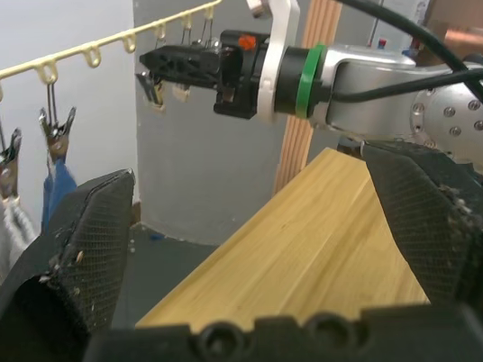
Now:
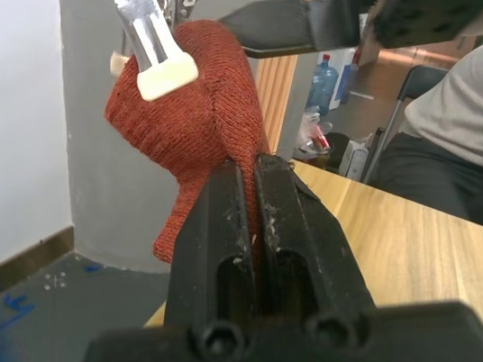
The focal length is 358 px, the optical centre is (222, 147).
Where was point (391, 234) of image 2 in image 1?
hidden
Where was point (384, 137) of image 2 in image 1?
hidden
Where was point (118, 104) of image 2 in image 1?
moved
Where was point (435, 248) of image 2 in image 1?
hidden
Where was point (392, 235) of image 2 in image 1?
hidden
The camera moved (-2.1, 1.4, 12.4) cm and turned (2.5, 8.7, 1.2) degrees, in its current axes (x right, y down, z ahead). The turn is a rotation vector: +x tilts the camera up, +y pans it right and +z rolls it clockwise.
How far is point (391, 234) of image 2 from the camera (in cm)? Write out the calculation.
Same point in image 1: hidden, so can't triangulate
Depth ≈ 40.9 cm
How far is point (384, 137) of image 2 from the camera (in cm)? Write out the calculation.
Same point in image 1: hidden, so can't triangulate
Depth ≈ 116.7 cm
